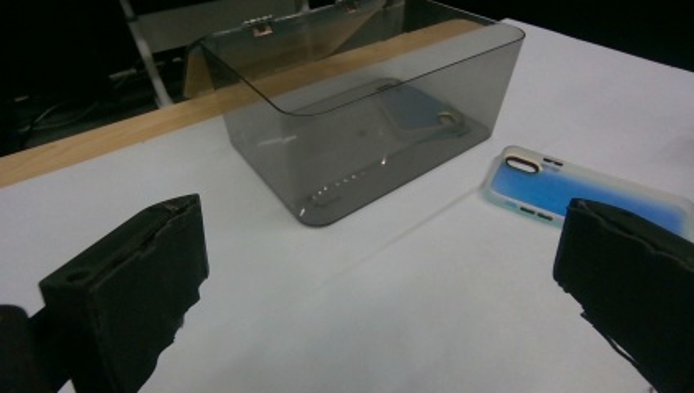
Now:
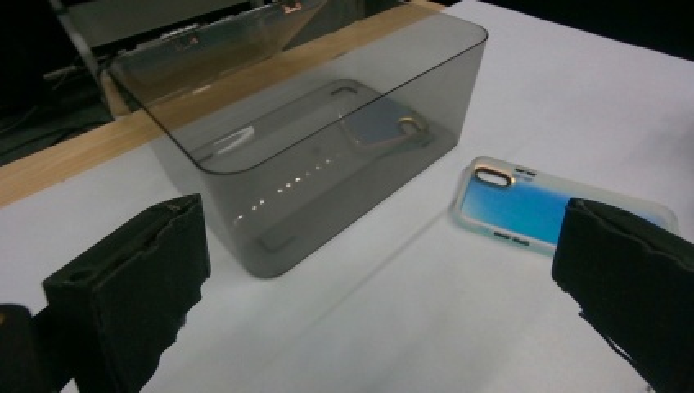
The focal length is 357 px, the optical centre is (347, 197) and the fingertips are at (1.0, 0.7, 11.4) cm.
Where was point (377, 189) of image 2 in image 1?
[415, 165]
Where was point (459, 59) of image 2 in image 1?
[495, 54]
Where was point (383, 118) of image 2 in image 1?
[423, 110]
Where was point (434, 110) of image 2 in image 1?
[470, 107]
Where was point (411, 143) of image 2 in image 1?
[448, 132]
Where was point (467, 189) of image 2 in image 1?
[497, 172]
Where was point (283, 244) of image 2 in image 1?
[330, 202]
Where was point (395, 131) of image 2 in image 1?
[433, 121]
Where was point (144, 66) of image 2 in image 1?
[229, 46]
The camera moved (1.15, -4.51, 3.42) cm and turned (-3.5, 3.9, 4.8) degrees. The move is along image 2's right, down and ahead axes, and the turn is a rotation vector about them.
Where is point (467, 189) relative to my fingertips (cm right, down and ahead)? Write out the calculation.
Match in image 1: (497, 172)
Lens distortion: small
Corrected for the turn = (497, 172) rotated by (3.5, -3.9, -4.8) degrees = (467, 140)
Shift in y = 140 - 189 = -49 px
Pixels from centre = 140 - 197 = -57 px
Depth = (focal length * move down - pixels from centre * move ahead) / shift = (357 * (-4.51) - (-57) * 3.42) / (-49) = (-1610.07 - (-194.94)) / (-49) = -1415.13 / (-49) = 28.9 cm
Right of the camera = (x - centre x) * depth / focal length = (467 - 347) * 28.9 / 357 = 9.7 cm
Down from the camera = (y - centre y) * depth / focal length = (189 - 197) * 28.9 / 357 = -0.6 cm
Offset = (right, down, depth) - fingertips = (9.7, -0.6, 28.9) - (1.0, 0.7, 11.4) = (8.7, -1.3, 17.5) cm
Between the fingers? no
